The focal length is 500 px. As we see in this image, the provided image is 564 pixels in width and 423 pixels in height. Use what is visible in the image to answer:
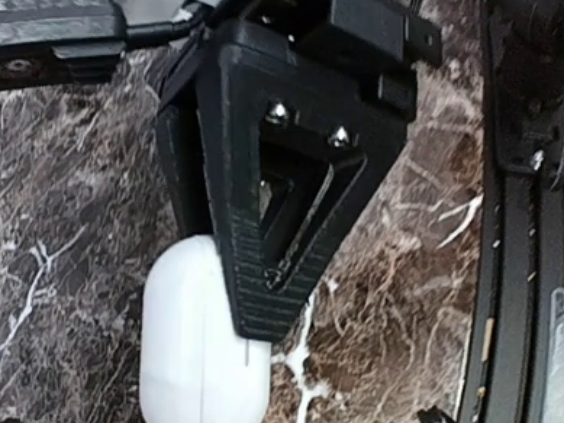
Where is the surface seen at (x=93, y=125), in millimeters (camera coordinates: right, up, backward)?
(-183, 84, -456)

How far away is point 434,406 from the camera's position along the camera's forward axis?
295 mm

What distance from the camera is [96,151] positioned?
43.6 cm

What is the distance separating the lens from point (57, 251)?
0.385 m

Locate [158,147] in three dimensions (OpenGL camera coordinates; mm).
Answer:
(-45, 23, -175)

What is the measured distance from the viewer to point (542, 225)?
349mm

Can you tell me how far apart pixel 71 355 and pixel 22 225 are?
0.457 feet

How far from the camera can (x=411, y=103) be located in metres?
0.154

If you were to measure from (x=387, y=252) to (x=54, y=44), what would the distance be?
0.930 ft

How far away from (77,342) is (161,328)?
0.806 ft

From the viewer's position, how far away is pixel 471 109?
1.361 ft

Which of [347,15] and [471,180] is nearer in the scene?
[347,15]

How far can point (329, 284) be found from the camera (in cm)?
34.8

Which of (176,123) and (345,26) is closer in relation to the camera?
(345,26)

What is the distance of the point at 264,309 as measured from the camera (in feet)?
0.450

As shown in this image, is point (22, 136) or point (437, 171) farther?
point (22, 136)

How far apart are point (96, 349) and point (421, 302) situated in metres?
0.233

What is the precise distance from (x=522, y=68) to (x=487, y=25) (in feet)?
0.420

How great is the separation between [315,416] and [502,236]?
0.187 m

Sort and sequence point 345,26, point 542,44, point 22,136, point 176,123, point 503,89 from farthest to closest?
point 22,136 → point 503,89 → point 542,44 → point 176,123 → point 345,26

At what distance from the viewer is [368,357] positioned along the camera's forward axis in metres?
0.317

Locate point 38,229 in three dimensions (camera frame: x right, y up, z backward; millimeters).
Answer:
(-211, -18, -397)

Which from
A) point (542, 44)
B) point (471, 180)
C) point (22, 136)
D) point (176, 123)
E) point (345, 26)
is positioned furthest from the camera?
point (22, 136)
